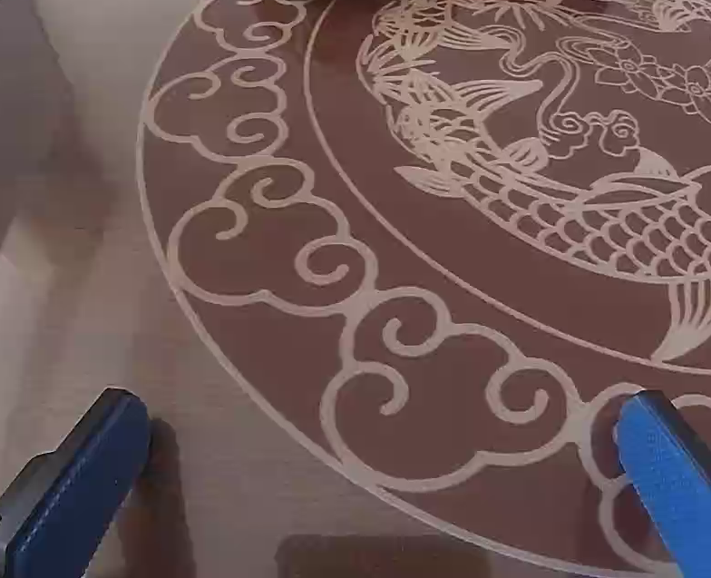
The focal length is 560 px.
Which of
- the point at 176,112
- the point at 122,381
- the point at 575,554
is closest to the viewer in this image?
the point at 575,554

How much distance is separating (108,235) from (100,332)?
0.099ft

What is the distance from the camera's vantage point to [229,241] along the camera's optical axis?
14.3 centimetres

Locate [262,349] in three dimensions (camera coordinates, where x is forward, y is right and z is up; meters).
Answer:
(0.128, -0.021, -0.014)

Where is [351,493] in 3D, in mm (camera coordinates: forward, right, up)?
(111, -1, -42)

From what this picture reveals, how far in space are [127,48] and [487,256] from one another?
0.159 meters

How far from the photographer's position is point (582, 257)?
13.7 centimetres

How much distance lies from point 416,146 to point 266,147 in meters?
0.044

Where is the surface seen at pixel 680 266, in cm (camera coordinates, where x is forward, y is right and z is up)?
(13.4, 8.8, 0.4)

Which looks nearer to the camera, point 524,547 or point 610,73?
point 524,547

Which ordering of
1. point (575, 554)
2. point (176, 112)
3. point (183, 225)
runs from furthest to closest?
point (176, 112)
point (183, 225)
point (575, 554)

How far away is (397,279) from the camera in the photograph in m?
0.136

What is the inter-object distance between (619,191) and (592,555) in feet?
0.328

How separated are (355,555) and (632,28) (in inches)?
8.34

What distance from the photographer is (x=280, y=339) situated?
129 millimetres

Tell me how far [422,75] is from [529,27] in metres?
0.054

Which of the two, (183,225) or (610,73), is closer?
(183,225)

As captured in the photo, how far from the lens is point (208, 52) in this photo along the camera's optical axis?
18.6 cm

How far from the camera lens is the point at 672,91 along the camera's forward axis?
0.556 feet

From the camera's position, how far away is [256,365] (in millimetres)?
126

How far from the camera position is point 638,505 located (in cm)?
10.4

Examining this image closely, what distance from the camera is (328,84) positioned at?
17.3 cm

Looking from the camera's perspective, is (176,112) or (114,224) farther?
(176,112)
